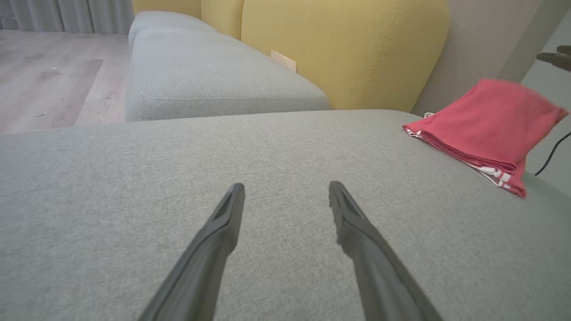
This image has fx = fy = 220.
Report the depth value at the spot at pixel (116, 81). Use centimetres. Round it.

~137 centimeters.

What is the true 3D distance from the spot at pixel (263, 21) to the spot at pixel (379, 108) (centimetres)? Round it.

~80 centimeters.

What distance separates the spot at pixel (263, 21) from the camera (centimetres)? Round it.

~109 centimeters.

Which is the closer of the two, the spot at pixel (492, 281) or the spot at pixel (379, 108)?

The spot at pixel (492, 281).

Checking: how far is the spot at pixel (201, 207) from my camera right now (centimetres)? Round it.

~17 centimeters.

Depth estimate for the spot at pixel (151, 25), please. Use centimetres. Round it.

~119 centimeters.

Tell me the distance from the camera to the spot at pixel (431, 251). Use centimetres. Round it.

~18 centimeters.

